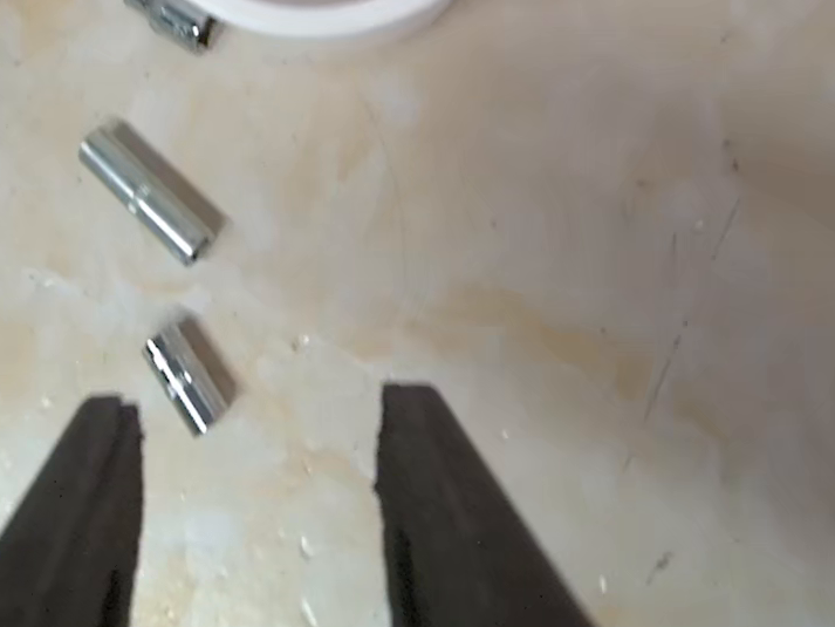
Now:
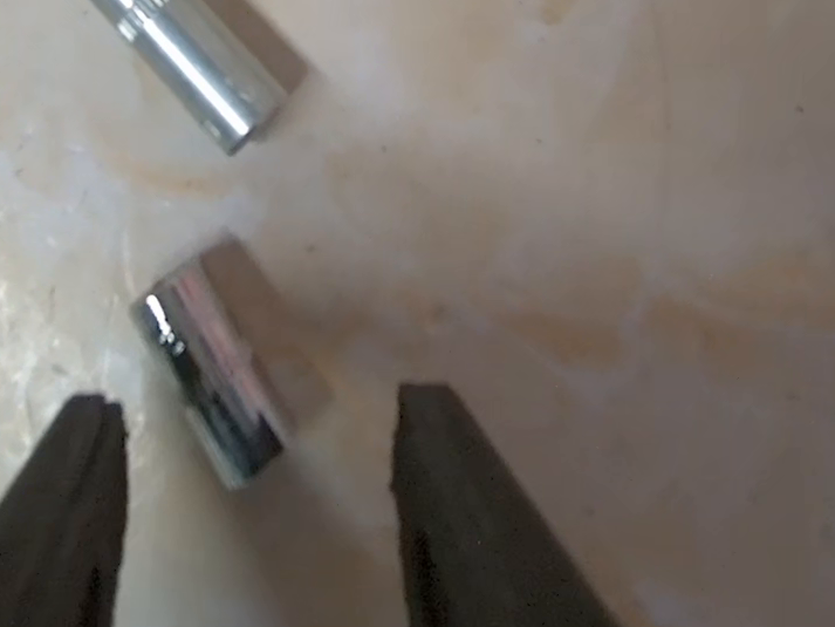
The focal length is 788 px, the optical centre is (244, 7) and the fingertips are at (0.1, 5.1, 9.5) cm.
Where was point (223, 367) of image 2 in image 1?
[190, 380]
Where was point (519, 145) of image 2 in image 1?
[332, 246]
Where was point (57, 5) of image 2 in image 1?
[99, 200]
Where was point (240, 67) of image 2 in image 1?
[188, 221]
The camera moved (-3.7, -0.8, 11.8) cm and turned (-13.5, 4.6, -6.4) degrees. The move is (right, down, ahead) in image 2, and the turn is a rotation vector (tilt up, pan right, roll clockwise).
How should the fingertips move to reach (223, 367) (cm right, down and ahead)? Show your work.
Match in image 1: (190, 380)
Lens distortion: small, but non-square pixels can throw off triangulation
Depth ≈ 11.0 cm
Right of the camera ≈ -0.3 cm
Down from the camera ≈ 4.7 cm
Offset = (right, down, depth) - fingertips = (-0.3, 4.7, 11.0) - (0.1, 5.1, 9.5) = (-0.4, -0.4, 1.5) cm
Would the fingertips close on that exact spot? maybe
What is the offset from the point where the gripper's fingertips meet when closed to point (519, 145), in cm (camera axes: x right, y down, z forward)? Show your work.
Match in image 1: (332, 246)
Lens distortion: small
Corrected for the turn = (332, 246) rotated by (13.5, -4.6, 6.4) degrees = (250, 57)
Shift in x = 250 - 519 = -269 px
Pixels from centre = 250 - 244 = 6 px
Depth = (focal length * move right - pixels from centre * move ahead) / shift = (788 * (-3.7) - 6 * 11.8) / (-269) = (-2915.6 - 70.8) / (-269) = -2986.4 / (-269) = 11.1 cm
Right of the camera = (x - centre x) * depth / focal length = (519 - 244) * 11.1 / 788 = 3.9 cm
Down from the camera = (y - centre y) * depth / focal length = (145 - 7) * 11.1 / 788 = 1.9 cm
Offset = (right, down, depth) - fingertips = (3.9, 1.9, 11.1) - (0.1, 5.1, 9.5) = (3.8, -3.2, 1.6) cm
Would the fingertips close on that exact spot? no
